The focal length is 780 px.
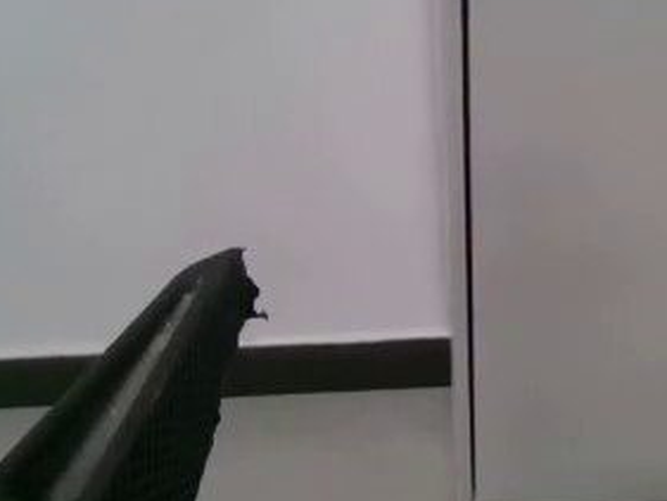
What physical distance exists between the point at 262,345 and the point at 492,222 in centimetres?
45.0

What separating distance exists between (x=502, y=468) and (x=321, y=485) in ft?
0.881

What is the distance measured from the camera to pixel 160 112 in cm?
69.5

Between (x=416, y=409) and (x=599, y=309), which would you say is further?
(x=416, y=409)

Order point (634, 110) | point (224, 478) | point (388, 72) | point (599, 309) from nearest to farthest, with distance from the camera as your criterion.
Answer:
point (634, 110) < point (599, 309) < point (388, 72) < point (224, 478)

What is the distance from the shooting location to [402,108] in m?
0.669

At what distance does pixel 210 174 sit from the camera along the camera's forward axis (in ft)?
2.377

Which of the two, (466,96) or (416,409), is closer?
(466,96)

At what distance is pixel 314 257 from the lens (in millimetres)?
767

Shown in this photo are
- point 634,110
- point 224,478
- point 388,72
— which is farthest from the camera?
point 224,478

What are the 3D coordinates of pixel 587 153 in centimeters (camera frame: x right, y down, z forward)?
(13.1, -5.1, 39.3)

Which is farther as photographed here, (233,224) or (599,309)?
(233,224)

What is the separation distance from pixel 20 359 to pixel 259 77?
1.334ft

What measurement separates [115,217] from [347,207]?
21.1 centimetres

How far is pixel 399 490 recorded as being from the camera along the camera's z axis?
29.59 inches

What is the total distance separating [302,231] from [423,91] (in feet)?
0.595

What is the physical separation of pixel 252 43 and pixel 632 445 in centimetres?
43.2

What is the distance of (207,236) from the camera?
760 mm

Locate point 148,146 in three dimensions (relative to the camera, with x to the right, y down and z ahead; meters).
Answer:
(-0.156, -0.088, 0.713)

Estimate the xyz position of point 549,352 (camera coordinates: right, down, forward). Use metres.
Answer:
(0.136, 0.065, 0.478)

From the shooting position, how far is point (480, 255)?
1.421ft

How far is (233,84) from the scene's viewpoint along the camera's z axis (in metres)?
0.673

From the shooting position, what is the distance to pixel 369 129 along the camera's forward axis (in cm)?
68.4
